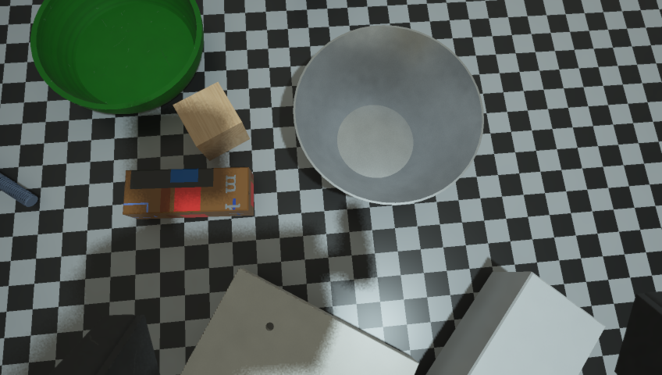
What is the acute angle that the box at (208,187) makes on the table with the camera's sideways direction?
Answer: 2°
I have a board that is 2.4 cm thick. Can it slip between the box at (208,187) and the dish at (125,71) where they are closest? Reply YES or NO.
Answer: YES
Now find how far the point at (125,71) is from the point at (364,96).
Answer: 19.7 cm
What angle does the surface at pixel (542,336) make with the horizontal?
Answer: 0°
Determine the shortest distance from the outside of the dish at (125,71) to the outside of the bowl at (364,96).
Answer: 9.0 cm
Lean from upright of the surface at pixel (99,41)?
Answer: 90°
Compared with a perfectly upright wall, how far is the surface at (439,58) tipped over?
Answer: 26°
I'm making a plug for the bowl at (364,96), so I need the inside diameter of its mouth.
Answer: 12.4 cm
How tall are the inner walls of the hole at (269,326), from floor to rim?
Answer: 0.7 cm
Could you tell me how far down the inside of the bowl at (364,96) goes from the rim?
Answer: 6.0 cm
